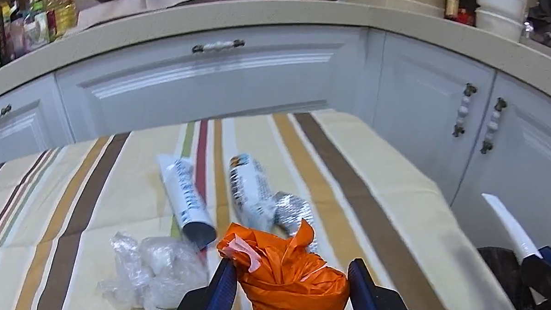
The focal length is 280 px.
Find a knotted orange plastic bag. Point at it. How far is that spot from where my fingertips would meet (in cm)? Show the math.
Where the fingertips would meet: pixel (293, 270), depth ≈ 13.1 cm
Knotted orange plastic bag: pixel (292, 294), depth ≈ 10.1 cm
Ahead = object depth - fingertip depth = 10.1 - 13.1 = -3.0 cm
Right of the fingertips ≈ 0.0 cm
Down from the fingertips ≈ 0.1 cm
Total distance = √(ahead² + right² + down²) = √((-3.0)² + 0.0² + 0.1²) = 3.0 cm
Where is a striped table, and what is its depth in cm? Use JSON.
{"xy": [62, 267], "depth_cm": 18.3}
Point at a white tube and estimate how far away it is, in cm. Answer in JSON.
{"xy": [184, 196], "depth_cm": 21.6}
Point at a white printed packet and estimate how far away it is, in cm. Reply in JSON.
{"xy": [249, 192], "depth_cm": 23.2}
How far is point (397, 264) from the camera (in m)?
0.20
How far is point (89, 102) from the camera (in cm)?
49.6
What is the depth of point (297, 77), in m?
0.68
